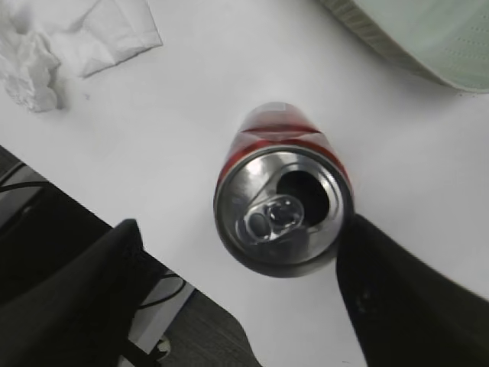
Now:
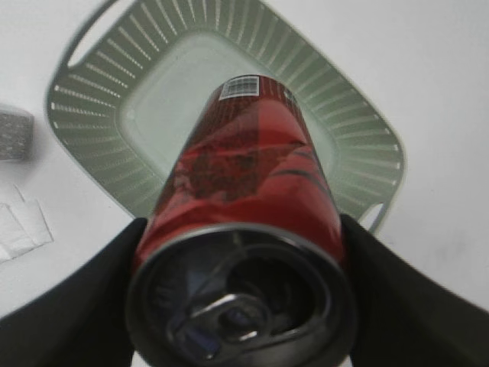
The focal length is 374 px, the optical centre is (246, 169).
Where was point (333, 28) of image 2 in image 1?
out of view
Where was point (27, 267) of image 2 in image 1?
[133, 76]
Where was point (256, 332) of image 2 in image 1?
moved
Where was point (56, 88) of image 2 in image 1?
out of view
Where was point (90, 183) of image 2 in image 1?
out of view
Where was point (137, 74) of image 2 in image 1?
out of view
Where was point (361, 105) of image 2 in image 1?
out of view
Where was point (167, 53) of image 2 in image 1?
out of view
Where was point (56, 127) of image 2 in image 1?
out of view
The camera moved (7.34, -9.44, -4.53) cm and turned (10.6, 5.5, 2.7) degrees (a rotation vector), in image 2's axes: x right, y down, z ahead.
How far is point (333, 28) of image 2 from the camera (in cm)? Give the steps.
In image 1: out of view, so can't triangulate
Depth by eye ≈ 30.6 cm
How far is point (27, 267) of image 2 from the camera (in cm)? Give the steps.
In image 1: (133, 76)
Lens distortion: small
With the camera's turn undone = (133, 76) rotated by (-10.6, -5.5, -2.7) degrees = (93, 151)
Disparity in y = 151 - 267 = -116 px
Pixels from centre = 151 - 169 = -18 px
Depth = (focal length * move down - pixels from centre * move ahead) / disparity = (374 * (-9.44) - (-18) * (-4.53)) / (-116) = (-3530.56 - 81.54) / (-116) = -3612.1 / (-116) = 31.1 cm
